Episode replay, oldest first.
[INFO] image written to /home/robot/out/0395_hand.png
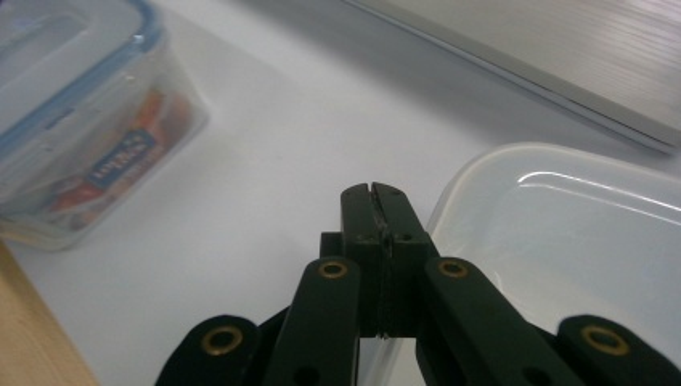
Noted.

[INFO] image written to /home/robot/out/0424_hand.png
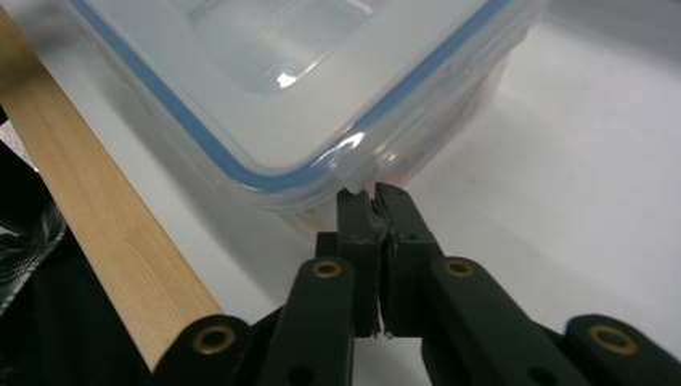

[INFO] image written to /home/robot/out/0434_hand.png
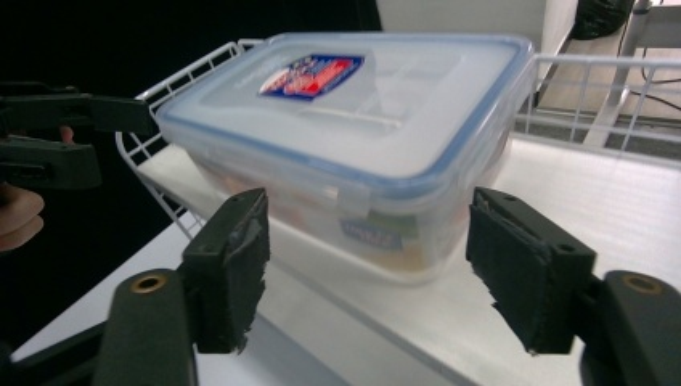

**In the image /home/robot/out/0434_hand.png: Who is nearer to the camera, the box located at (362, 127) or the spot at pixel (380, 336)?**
The box located at (362, 127) is closer to the camera.

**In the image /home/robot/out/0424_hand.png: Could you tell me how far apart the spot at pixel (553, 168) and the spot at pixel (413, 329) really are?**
My estimate is 10.7 centimeters.

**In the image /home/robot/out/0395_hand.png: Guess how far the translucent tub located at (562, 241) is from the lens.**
About 15.8 centimeters.

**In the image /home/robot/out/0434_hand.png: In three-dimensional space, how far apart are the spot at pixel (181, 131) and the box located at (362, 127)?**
About 11.2 centimeters.

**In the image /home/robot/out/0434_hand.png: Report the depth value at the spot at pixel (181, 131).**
I'd say 19.8 centimeters.

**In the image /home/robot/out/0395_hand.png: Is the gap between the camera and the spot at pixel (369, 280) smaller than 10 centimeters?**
Yes.

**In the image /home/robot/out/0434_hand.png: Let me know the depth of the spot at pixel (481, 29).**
148.5 centimeters, roughly.

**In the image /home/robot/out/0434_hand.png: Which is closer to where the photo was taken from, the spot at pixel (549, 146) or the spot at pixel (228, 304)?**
That would be the spot at pixel (228, 304).

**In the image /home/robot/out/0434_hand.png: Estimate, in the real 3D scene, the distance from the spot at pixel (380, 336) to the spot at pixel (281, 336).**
Straight line: 11.2 centimeters.

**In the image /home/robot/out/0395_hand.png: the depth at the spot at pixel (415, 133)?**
Somewhere near 19.1 centimeters.

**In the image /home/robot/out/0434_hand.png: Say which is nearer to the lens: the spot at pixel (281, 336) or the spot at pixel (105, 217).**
The spot at pixel (281, 336) is in front.

